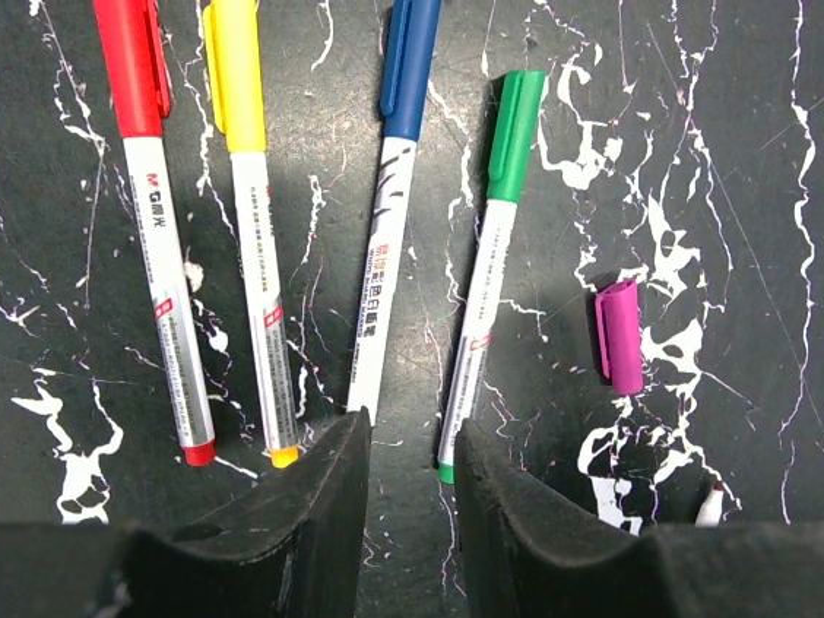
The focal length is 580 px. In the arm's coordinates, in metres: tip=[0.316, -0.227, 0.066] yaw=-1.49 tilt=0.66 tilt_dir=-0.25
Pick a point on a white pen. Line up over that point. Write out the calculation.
White pen: at (402, 127)
Spot straight below the gripper: (379, 380)
Gap right in the picture ≈ 0.007 m
Gap up in the picture ≈ 0.078 m
Picture right, in the arm's axes = (cos(yaw), sin(yaw)) = (cos(-1.49), sin(-1.49)) = (0.081, -0.997)
Picture up, in the arm's axes = (-sin(yaw), cos(yaw)) = (0.997, 0.081)
Move = gap right × picture right + gap up × picture up = 0.007 × (0.081, -0.997) + 0.078 × (0.997, 0.081) = (0.078, -0.001) m
Goal = tip + move = (0.316, -0.227) + (0.078, -0.001) = (0.394, -0.228) m
Distance to move = √(0.078² + (-0.001)²) = 0.078 m
Lined up to begin with (within 0.02 m)? 0.078 ≥ 0.02, so no
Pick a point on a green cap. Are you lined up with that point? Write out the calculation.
Green cap: at (516, 127)
Spot straight below the gripper: (379, 380)
Gap right in the picture ≈ 0.044 m
Gap up in the picture ≈ 0.080 m
Picture right, in the arm's axes = (cos(yaw), sin(yaw)) = (cos(-1.49), sin(-1.49)) = (0.081, -0.997)
Picture up, in the arm's axes = (-sin(yaw), cos(yaw)) = (0.997, 0.081)
Move = gap right × picture right + gap up × picture up = 0.044 × (0.081, -0.997) + 0.080 × (0.997, 0.081) = (0.083, -0.037) m
Goal = tip + move = (0.316, -0.227) + (0.083, -0.037) = (0.399, -0.264) m
Distance to move = √(0.083² + (-0.037)²) = 0.091 m
Lined up (within 0.02 m)? 0.091 ≥ 0.02, so no
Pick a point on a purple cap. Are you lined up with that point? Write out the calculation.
Purple cap: at (617, 303)
Spot straight below the gripper: (379, 380)
Gap right in the picture ≈ 0.085 m
Gap up in the picture ≈ 0.023 m
Picture right, in the arm's axes = (cos(yaw), sin(yaw)) = (cos(-1.49), sin(-1.49)) = (0.081, -0.997)
Picture up, in the arm's axes = (-sin(yaw), cos(yaw)) = (0.997, 0.081)
Move = gap right × picture right + gap up × picture up = 0.085 × (0.081, -0.997) + 0.023 × (0.997, 0.081) = (0.030, -0.083) m
Goal = tip + move = (0.316, -0.227) + (0.030, -0.083) = (0.346, -0.310) m
Distance to move = √(0.030² + (-0.083)²) = 0.088 m
Lined up (within 0.02 m)? 0.088 ≥ 0.02, so no
